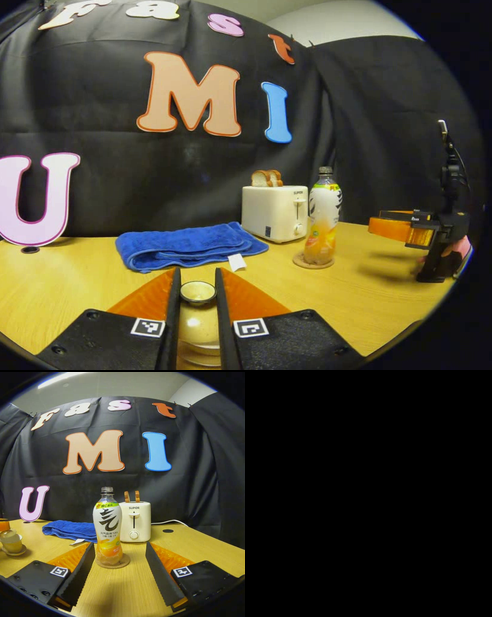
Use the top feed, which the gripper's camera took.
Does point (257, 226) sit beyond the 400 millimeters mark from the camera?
yes
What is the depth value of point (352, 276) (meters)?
Depth: 0.280 meters.
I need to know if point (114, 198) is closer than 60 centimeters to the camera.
yes
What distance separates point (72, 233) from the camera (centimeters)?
Somewhere near 37.5 centimeters.
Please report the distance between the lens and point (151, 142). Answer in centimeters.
About 50.0 centimeters from the camera.
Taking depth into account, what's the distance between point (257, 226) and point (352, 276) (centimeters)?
approx 35.2 centimeters
